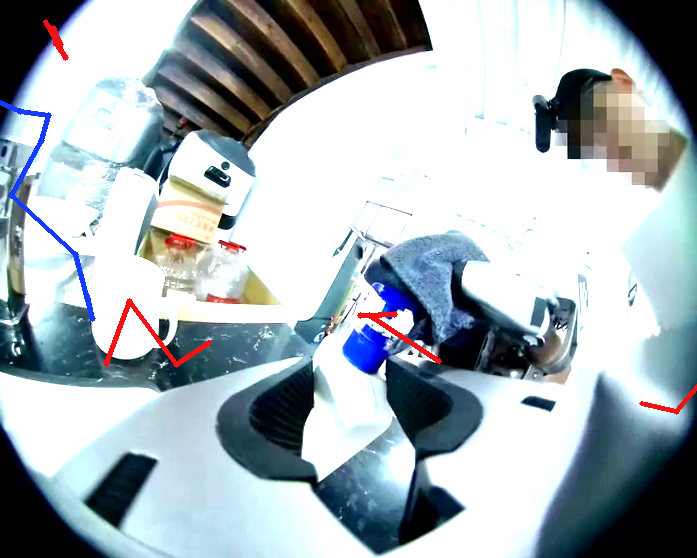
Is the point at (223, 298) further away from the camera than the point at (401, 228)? No
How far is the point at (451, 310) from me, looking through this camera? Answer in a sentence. I'd estimate 8.9 centimeters.
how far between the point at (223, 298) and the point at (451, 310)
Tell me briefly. ~91.3 centimeters
